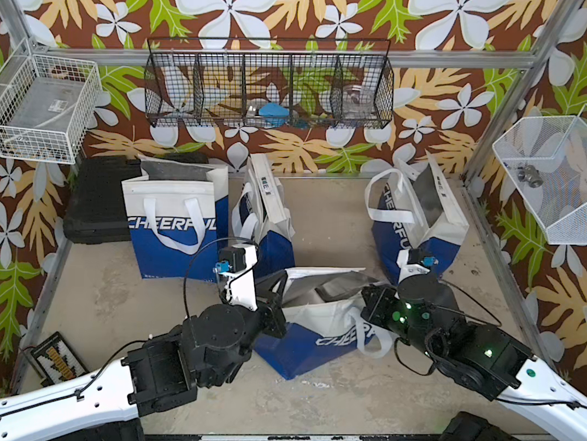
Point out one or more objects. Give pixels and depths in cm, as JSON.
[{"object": "white wire basket", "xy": [41, 116], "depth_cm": 85.8}]
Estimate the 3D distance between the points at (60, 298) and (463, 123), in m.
1.171
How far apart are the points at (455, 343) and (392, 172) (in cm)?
45.7
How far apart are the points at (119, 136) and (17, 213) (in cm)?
36.1
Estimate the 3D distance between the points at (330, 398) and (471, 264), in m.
0.518
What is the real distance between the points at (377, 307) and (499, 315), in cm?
49.5
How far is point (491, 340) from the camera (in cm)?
52.4
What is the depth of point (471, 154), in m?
1.208
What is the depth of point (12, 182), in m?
0.898
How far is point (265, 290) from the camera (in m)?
0.583
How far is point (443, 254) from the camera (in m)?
0.875
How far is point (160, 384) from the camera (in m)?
0.488
